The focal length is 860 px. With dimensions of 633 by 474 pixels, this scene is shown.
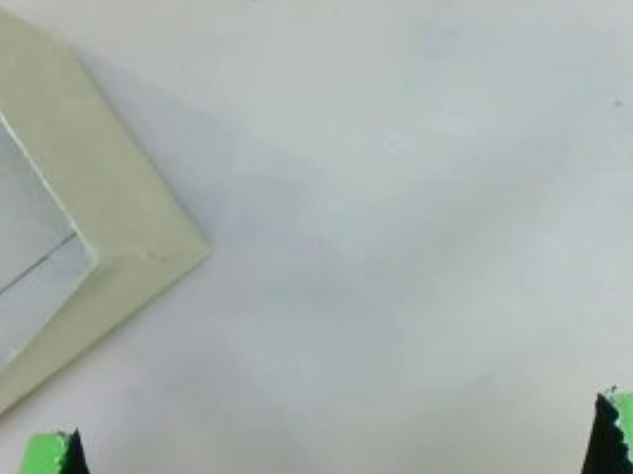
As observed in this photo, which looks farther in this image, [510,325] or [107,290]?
[510,325]

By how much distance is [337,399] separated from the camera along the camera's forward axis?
241mm

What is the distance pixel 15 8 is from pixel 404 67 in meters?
0.124

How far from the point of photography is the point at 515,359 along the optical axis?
0.773 ft

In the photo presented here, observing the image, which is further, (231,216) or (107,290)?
(231,216)

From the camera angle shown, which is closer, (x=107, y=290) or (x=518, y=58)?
(x=107, y=290)

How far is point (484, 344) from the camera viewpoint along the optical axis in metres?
0.237

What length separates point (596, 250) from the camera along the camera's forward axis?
0.767ft

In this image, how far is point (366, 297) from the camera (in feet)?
0.790

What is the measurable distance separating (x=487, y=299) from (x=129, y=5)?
13.8cm

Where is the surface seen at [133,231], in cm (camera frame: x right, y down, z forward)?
(-4.1, -0.1, 19.0)

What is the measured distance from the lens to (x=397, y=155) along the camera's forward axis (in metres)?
0.241

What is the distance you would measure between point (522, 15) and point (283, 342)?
0.117 meters

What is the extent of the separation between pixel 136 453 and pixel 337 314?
73 mm

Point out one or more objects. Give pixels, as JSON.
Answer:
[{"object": "carrier", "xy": [74, 155]}]

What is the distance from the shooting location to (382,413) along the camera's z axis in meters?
0.239

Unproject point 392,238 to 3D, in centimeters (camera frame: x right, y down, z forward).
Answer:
(2.1, 0.0, 24.1)

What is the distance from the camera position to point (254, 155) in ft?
0.807
